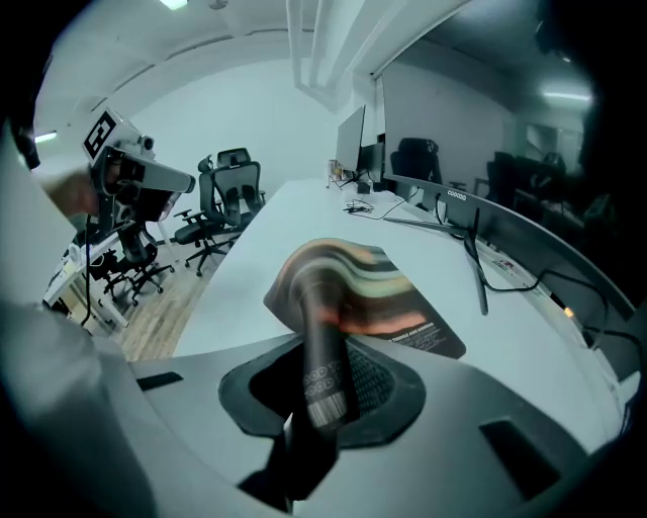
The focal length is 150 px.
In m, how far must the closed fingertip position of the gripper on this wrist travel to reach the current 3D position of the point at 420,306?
0.132

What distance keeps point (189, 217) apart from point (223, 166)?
58.9 cm

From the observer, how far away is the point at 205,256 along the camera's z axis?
4.905 ft

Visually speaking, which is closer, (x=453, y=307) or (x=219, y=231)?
(x=453, y=307)

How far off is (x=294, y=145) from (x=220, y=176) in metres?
1.081

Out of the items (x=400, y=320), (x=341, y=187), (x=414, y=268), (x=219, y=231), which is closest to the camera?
(x=400, y=320)

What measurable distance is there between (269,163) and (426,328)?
7.703 ft

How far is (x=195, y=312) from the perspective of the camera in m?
0.167

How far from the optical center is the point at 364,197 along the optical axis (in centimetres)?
59.0

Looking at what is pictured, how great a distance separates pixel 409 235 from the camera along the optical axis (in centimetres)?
32.2

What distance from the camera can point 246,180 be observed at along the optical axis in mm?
1410

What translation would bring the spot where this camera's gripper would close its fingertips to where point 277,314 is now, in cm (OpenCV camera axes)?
(-4.7, 1.0, 5.4)

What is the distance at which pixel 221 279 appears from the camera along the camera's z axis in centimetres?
22.4

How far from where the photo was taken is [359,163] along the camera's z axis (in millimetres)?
746

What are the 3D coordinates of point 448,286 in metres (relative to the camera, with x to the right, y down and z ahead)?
(0.178, 0.042, 0.184)

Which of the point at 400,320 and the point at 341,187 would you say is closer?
the point at 400,320

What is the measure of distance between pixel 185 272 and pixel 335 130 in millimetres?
2645

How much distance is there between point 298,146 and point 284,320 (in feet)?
7.490

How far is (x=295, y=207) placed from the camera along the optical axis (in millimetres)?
550

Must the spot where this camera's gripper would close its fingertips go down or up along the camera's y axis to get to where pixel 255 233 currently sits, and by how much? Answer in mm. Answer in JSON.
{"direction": "up", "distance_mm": 117}

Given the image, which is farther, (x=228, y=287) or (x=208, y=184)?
(x=208, y=184)

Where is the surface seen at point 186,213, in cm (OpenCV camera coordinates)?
(-151.5, -47.8, 128.6)

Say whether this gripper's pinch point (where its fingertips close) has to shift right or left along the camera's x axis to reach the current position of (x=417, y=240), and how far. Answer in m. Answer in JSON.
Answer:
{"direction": "right", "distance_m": 0.206}

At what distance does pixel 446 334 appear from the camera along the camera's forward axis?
0.419 ft

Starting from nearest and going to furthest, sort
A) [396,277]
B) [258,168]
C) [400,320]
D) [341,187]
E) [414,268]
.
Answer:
[400,320]
[396,277]
[414,268]
[341,187]
[258,168]

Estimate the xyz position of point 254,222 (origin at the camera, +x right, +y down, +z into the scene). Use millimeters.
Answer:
(-224, -113, 448)

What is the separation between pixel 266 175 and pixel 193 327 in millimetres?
2249
